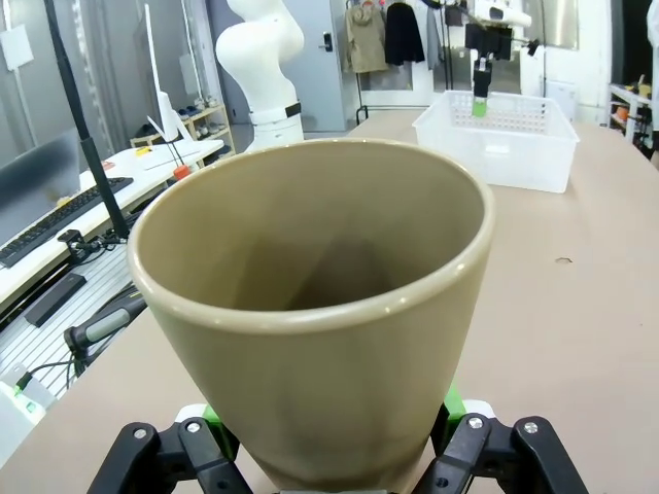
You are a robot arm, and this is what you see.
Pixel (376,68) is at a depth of 136.4 inches.
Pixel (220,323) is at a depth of 2.2 inches.
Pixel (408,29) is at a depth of 122.7 inches.
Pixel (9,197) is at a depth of 28.0 inches.
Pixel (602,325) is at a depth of 8.9 inches.
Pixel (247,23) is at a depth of 25.1 inches.
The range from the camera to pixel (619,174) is 17.1 inches.
